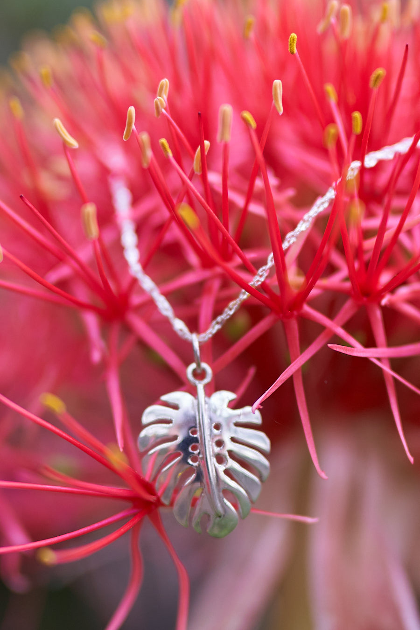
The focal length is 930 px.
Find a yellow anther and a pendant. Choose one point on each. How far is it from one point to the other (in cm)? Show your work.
Yellow anther: at (225, 122), depth ~ 10.5 cm
Pendant: at (205, 454), depth ~ 10.2 cm
Difference across the image ~ 3.7 cm
Depth difference = 10.5 - 10.2 = 0.3 cm
Straight-line distance = sqrt(difference across the image**2 + depth difference**2) = sqrt(3.7**2 + 0.3**2) = 3.7 cm
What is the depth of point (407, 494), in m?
0.14
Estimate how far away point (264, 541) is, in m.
0.14
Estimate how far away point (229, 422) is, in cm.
10.5
